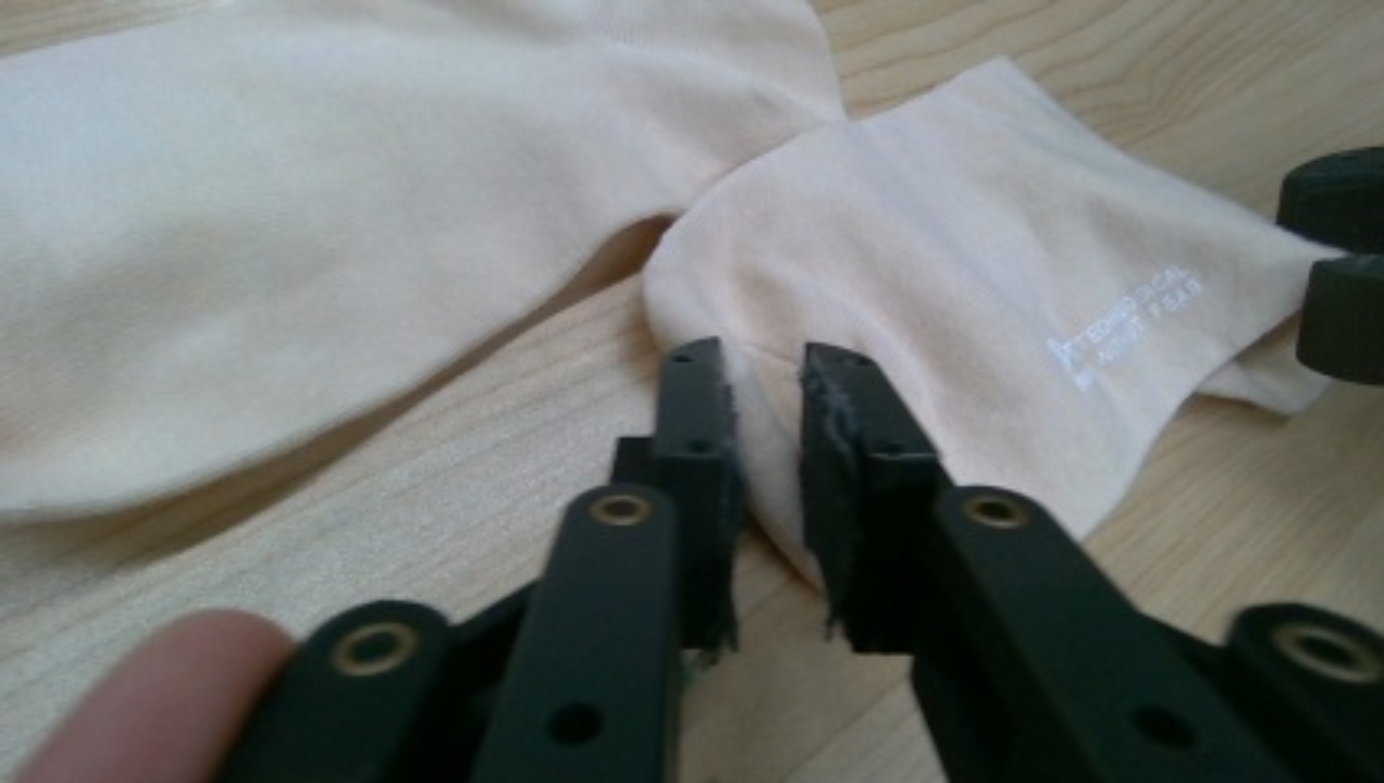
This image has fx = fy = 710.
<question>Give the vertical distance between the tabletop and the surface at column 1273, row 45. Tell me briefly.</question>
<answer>It's 0.0 cm up.</answer>
